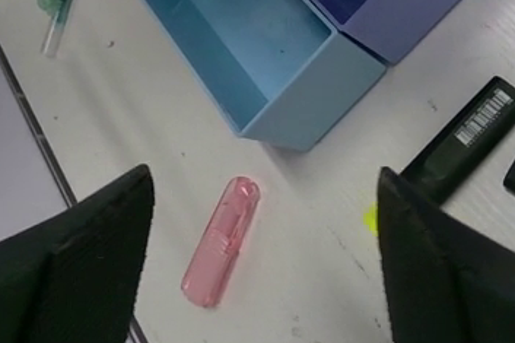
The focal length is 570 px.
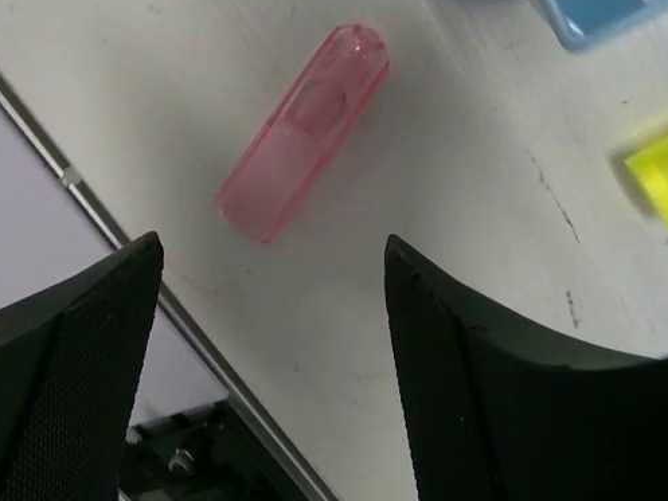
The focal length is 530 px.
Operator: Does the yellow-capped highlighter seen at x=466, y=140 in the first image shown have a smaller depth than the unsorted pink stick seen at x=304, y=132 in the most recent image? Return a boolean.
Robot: false
